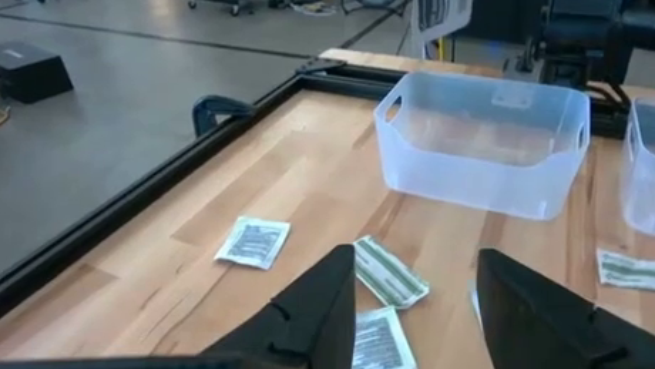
Q: Would moving the green strip located at (630, 272) rightward in the camera view bring it horizontally closer to the green-and-white strip located at (399, 288)?
A: no
Q: If a visual-servo error is the green-and-white strip located at (399, 288)'s pixel position minus the green strip located at (630, 272)'s, does the x part of that error point right or left?
A: left
